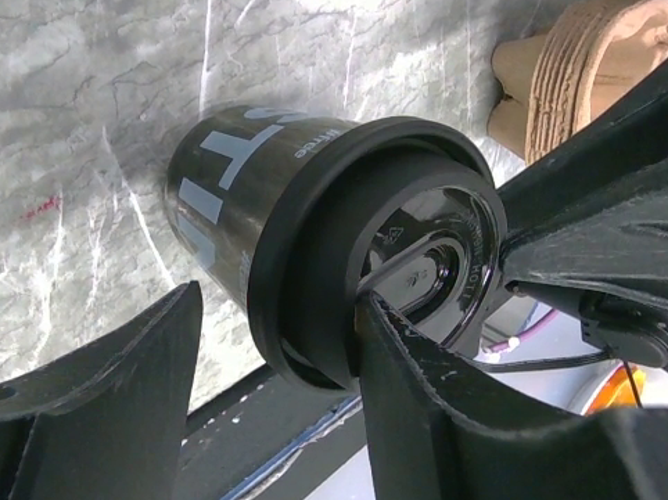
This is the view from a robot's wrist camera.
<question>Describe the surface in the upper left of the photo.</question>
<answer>It is a grey, mottled surface with pale scratches and a small red mark.</answer>
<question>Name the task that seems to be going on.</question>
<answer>Gripping a lidded cup</answer>
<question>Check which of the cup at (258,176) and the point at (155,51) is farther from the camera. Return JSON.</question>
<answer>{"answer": "point at (155,51)"}</answer>
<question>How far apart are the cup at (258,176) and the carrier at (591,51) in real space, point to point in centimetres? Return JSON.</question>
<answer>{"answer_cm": 20.0}</answer>
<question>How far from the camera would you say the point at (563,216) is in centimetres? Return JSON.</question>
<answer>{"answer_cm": 15.9}</answer>
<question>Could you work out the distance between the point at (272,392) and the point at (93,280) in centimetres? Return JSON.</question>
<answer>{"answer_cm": 13.3}</answer>
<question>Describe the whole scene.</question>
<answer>Black gripper fingers are around the black lid of a dark cup with pale lettering, above a scratched grey surface. A brown, moulded item that looks like cardboard or pulp is at the upper right. Along the lower right are a dark edge, some cables and a bit of something orange.</answer>
